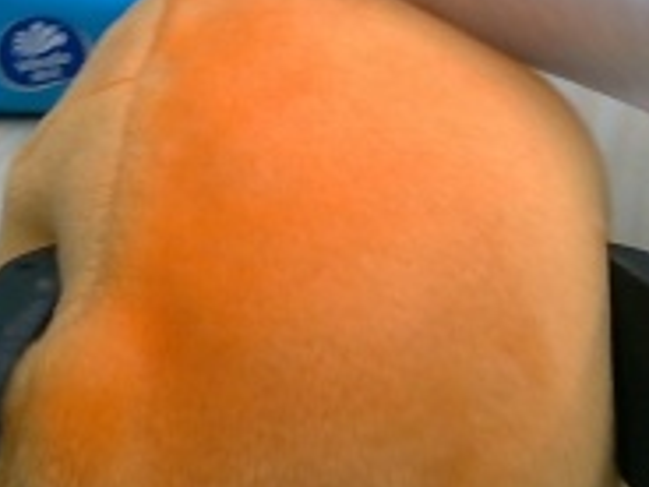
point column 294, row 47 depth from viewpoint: 80 millimetres
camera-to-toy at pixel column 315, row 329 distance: 69 millimetres
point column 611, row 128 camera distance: 335 millimetres
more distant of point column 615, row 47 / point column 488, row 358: point column 615, row 47
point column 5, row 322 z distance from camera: 75 millimetres
